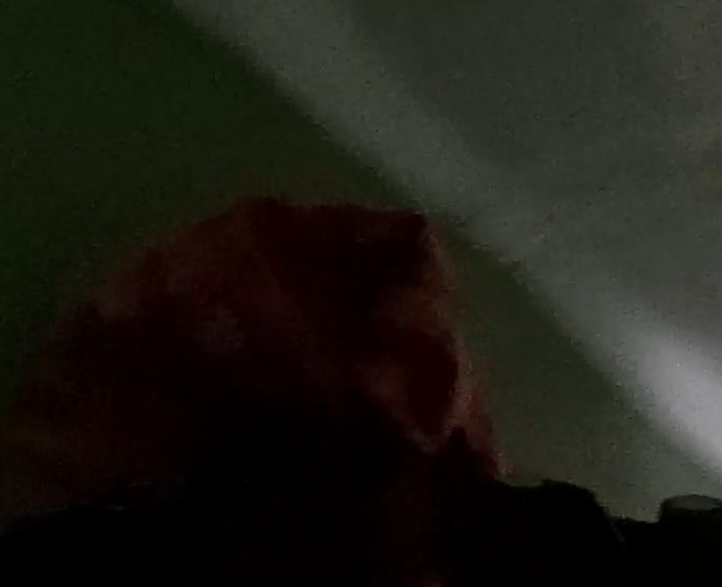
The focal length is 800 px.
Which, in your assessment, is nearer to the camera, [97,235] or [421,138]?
[97,235]

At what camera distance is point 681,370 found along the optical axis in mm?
337

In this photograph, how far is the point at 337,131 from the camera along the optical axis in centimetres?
24.3

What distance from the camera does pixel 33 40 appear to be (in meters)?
0.18

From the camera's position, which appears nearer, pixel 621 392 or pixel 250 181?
pixel 250 181

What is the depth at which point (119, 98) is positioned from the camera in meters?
0.19

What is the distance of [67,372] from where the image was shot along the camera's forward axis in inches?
5.84

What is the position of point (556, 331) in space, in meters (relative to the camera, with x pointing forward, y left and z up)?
(0.294, -0.075, -0.015)

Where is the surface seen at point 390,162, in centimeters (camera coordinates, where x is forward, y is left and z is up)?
(25.6, -1.0, 4.3)

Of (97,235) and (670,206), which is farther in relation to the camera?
(670,206)

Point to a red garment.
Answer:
[287,337]

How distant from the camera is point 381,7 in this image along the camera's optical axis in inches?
9.32

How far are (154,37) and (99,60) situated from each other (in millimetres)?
21

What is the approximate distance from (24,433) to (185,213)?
0.07 m

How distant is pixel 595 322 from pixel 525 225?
0.06 metres

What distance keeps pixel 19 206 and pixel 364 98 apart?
13.1 centimetres

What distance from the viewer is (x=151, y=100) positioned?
0.20m

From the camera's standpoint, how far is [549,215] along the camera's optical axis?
0.956ft
